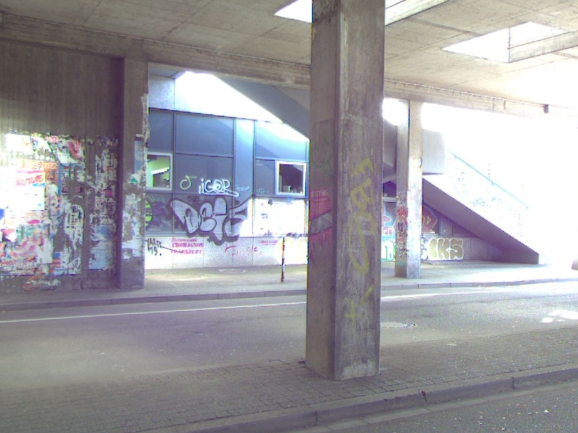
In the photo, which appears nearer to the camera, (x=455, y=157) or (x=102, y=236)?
(x=102, y=236)

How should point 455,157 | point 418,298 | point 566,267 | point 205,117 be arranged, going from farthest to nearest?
point 455,157, point 566,267, point 205,117, point 418,298

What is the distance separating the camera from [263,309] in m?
9.98

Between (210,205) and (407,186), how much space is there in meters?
5.39

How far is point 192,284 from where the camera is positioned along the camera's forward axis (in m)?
12.8

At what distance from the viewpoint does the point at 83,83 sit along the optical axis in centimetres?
1234

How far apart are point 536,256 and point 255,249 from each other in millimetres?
9828

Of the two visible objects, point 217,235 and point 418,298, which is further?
point 217,235

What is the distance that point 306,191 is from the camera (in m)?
5.52

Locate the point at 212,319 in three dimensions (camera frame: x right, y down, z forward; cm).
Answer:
(-108, 141, 894)

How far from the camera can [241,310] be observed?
383 inches

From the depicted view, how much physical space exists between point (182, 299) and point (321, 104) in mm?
6763

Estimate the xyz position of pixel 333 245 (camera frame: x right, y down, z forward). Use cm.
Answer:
(39, 23, 522)

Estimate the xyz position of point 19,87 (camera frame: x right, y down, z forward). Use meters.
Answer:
(-4.96, -2.29, 11.84)

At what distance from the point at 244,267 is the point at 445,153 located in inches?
277

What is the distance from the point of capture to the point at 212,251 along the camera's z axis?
17.3m

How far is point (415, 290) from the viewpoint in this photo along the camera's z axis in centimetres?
1270

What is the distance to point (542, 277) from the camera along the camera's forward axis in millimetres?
16478

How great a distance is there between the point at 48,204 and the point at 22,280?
4.74ft

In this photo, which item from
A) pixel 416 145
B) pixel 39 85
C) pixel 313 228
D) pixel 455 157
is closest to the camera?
pixel 313 228

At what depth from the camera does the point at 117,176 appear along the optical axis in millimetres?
12523

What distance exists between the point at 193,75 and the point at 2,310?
8.80m
